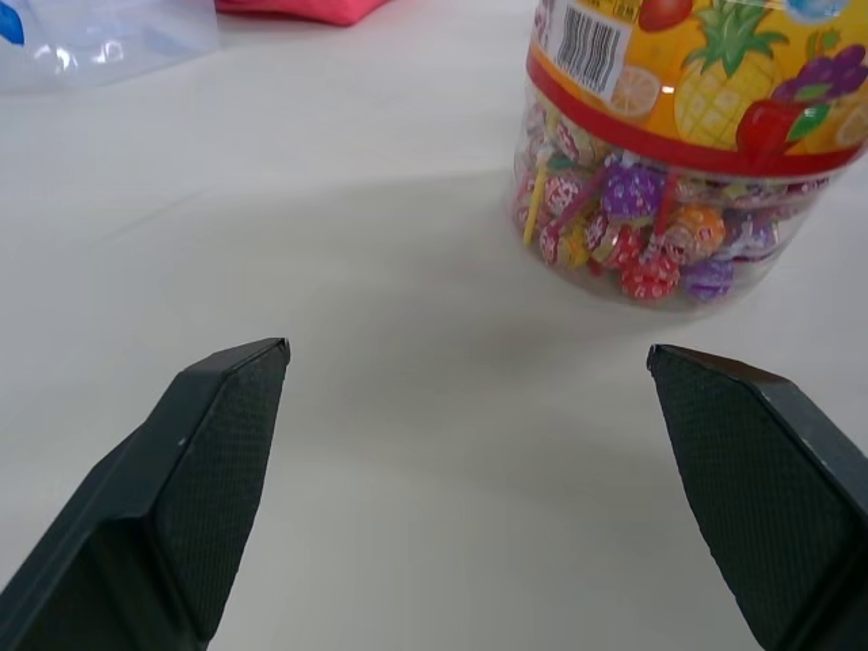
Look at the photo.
camera frame is x right, y down, z forward. where is the purple lollipop, in millimetres?
105, -18, 204
Relative to the camera, where is the jar? Axes are x right, y down, z forward; units are millimetres.
80, -62, 165
